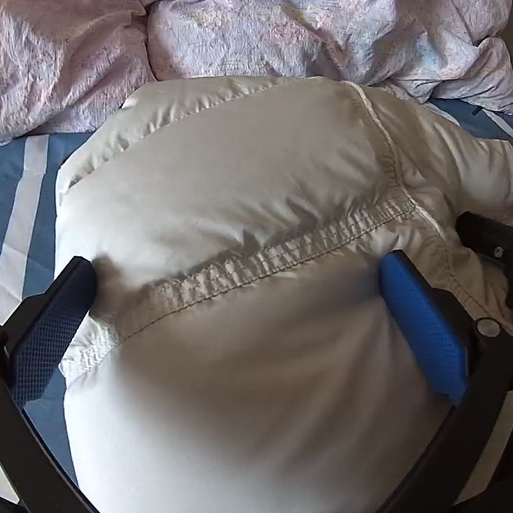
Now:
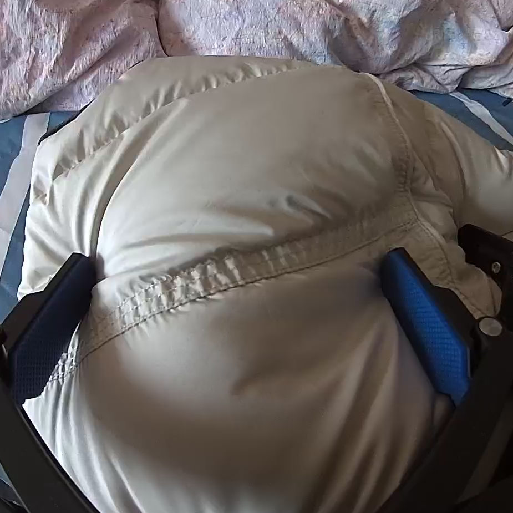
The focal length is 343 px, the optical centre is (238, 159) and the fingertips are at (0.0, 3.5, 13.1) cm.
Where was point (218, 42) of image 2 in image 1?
[205, 68]
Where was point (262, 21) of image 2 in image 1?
[245, 48]
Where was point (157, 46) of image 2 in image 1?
[148, 72]
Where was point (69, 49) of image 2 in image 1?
[65, 76]
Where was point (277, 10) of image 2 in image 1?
[259, 37]
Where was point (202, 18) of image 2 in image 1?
[190, 45]
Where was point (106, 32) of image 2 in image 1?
[100, 60]
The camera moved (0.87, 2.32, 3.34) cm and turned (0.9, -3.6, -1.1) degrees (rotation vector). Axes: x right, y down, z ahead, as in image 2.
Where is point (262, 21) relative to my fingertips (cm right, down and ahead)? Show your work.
In image 1: (245, 48)
Lens distortion: too large to triangulate
Estimated depth ≈ 30.8 cm
Right of the camera ≈ 2.2 cm
Down from the camera ≈ -13.2 cm
Offset = (right, down, depth) - fingertips = (2.2, -13.2, 30.8) - (0.0, 3.5, 13.1) = (2.2, -16.7, 17.7) cm
Between the fingers? no
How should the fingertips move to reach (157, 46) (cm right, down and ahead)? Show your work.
In image 1: (148, 72)
Lens distortion: too large to triangulate
Estimated depth ≈ 31.3 cm
Right of the camera ≈ -7.9 cm
Down from the camera ≈ -11.0 cm
Offset = (right, down, depth) - fingertips = (-7.9, -11.0, 31.3) - (0.0, 3.5, 13.1) = (-7.9, -14.5, 18.2) cm
Between the fingers? no
